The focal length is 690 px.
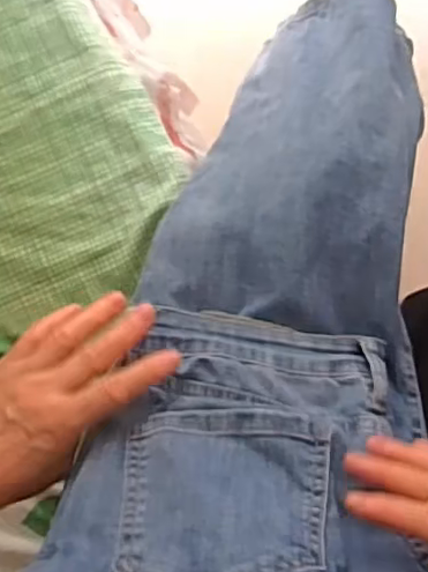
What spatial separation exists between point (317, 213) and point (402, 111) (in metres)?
0.109

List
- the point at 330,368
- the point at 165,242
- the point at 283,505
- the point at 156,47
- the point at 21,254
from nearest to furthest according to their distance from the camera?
the point at 283,505 < the point at 330,368 < the point at 165,242 < the point at 21,254 < the point at 156,47

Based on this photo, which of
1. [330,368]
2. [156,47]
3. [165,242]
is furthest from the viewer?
[156,47]

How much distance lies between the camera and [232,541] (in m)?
0.334

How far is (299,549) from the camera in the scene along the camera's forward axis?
0.332m

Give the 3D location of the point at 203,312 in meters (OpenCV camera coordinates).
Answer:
(-0.007, 0.020, 0.489)

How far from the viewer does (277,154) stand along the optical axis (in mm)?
531

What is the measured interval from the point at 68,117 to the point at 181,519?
35.8cm

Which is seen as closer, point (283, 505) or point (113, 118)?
point (283, 505)

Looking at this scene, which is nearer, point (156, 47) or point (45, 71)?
point (45, 71)

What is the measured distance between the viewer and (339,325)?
502mm

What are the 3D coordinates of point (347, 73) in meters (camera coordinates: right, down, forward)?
(0.103, -0.161, 0.548)

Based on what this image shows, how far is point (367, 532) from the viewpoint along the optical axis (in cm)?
38.5

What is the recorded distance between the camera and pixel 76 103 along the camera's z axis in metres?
0.587

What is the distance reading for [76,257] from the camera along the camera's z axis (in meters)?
0.585

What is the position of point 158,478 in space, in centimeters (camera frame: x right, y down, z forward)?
(-3.3, 11.4, 39.9)

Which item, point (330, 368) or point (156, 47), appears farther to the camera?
point (156, 47)

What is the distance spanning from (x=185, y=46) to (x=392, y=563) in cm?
88.1

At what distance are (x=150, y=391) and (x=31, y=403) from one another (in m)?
0.078

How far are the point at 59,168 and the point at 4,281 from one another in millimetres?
104

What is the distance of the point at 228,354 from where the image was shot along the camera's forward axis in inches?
18.20

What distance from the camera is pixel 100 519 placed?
385mm

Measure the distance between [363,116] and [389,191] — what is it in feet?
0.199
